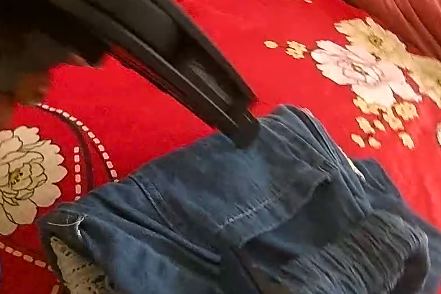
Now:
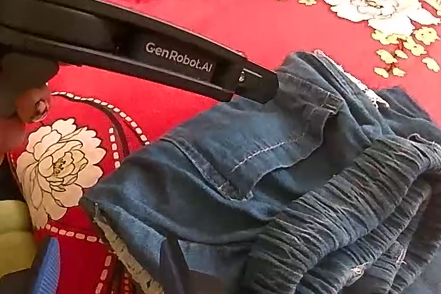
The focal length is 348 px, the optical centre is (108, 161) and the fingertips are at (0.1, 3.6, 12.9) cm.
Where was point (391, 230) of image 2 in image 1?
out of view
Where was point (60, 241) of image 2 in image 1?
[2, 258]
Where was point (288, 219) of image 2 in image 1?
[288, 279]
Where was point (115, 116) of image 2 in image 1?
[83, 135]
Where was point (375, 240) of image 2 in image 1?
out of view
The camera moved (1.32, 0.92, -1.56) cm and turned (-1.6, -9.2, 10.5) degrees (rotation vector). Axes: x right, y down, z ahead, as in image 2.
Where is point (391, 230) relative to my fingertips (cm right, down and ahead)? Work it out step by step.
In image 1: out of view, so can't triangulate
Estimated depth ≈ 11.1 cm
Right of the camera ≈ 12.2 cm
Down from the camera ≈ 3.0 cm
Offset = (right, down, depth) - fingertips = (12.2, 3.0, 11.1) - (0.1, 3.6, 12.9) = (12.1, -0.6, -1.8) cm
Between the fingers? no
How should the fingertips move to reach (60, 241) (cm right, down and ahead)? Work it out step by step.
In image 1: (2, 258)
Lens distortion: too large to triangulate
Estimated depth ≈ 22.8 cm
Right of the camera ≈ -3.2 cm
Down from the camera ≈ 5.4 cm
Offset = (right, down, depth) - fingertips = (-3.2, 5.4, 22.8) - (0.1, 3.6, 12.9) = (-3.3, 1.8, 9.9) cm
Between the fingers? no
